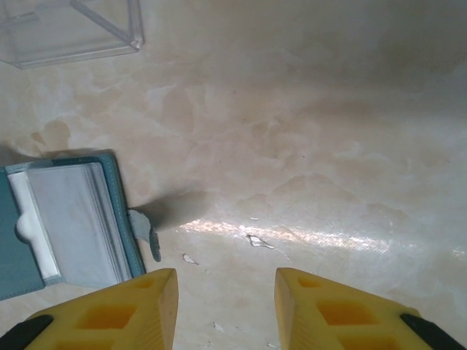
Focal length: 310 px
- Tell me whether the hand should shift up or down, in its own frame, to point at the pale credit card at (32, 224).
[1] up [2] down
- [2] down
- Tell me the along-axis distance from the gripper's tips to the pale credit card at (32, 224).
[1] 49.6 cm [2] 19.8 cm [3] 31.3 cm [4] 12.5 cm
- [4] 12.5 cm
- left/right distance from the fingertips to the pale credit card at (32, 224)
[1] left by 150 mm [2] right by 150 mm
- [1] left by 150 mm
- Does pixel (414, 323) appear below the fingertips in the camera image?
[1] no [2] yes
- [2] yes
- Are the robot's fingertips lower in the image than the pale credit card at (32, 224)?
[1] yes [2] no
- [1] yes
